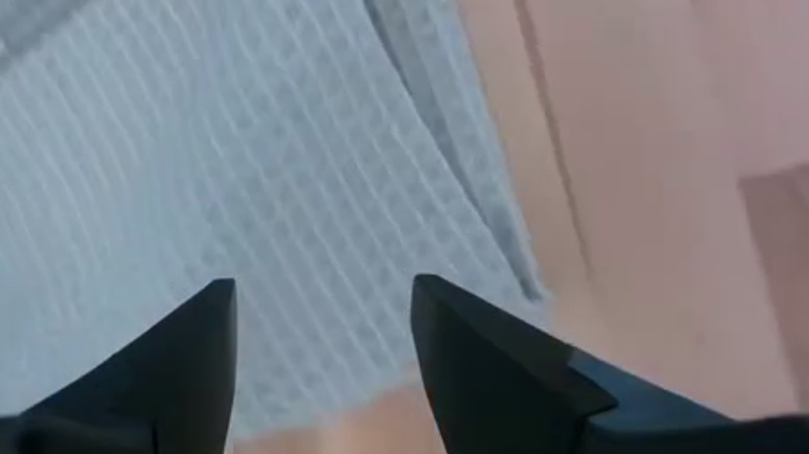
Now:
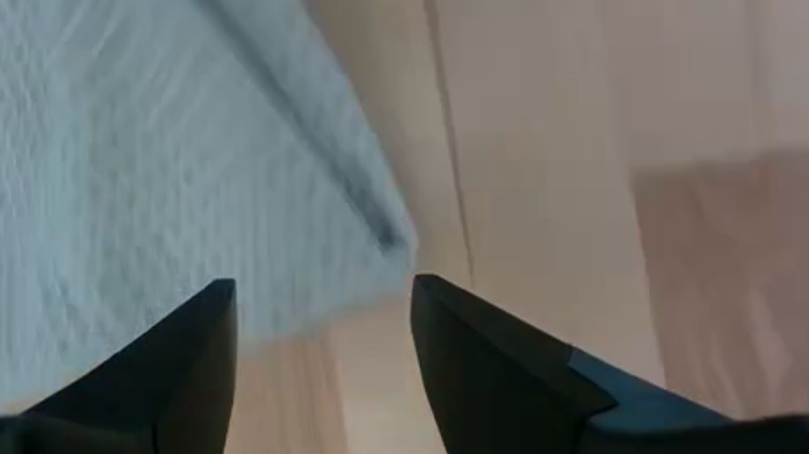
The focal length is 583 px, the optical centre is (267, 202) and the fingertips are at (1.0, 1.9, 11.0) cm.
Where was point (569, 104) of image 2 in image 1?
[671, 117]
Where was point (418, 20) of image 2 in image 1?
[519, 49]
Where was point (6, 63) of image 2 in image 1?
[86, 119]
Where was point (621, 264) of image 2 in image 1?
[737, 272]
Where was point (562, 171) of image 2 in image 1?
[670, 182]
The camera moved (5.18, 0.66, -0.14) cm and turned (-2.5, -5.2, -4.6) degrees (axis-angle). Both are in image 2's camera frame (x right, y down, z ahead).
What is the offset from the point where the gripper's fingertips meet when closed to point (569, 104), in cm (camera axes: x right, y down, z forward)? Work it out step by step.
In image 1: (671, 117)
Lens distortion: small
Corrected for the turn = (671, 117) rotated by (2.5, 5.2, 4.6) degrees = (765, 121)
Disparity in x = 765 - 569 = 196 px
Pixels from centre = 765 - 267 = 498 px
Depth = (focal length * move right - pixels from centre * move ahead) / disparity = (583 * 5.18 - 498 * (-0.14)) / 196 = (3019.94 - (-69.72)) / 196 = 3089.66 / 196 = 15.8 cm
Right of the camera = (x - centre x) * depth / focal length = (569 - 267) * 15.8 / 583 = 8.2 cm
Down from the camera = (y - centre y) * depth / focal length = (104 - 202) * 15.8 / 583 = -2.7 cm
From the fingertips = (right, down, depth) - fingertips = (8.2, -2.7, 15.8) - (1.0, 1.9, 11.0) = (7.2, -4.6, 4.8) cm
Would the fingertips close on that exact spot? no
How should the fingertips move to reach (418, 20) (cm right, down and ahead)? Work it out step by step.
In image 1: (519, 49)
Lens distortion: small
Corrected for the turn = (519, 49) rotated by (2.5, 5.2, 4.6) degrees = (602, 38)
Disparity in x = 602 - 418 = 184 px
Pixels from centre = 602 - 267 = 335 px
Depth = (focal length * move right - pixels from centre * move ahead) / disparity = (583 * 5.18 - 335 * (-0.14)) / 184 = (3019.94 - (-46.9)) / 184 = 3066.84 / 184 = 16.7 cm
Right of the camera = (x - centre x) * depth / focal length = (418 - 267) * 16.7 / 583 = 4.3 cm
Down from the camera = (y - centre y) * depth / focal length = (20 - 202) * 16.7 / 583 = -5.2 cm
From the fingertips = (right, down, depth) - fingertips = (4.3, -5.2, 16.7) - (1.0, 1.9, 11.0) = (3.3, -7.1, 5.7) cm
Would the fingertips close on that exact spot? no
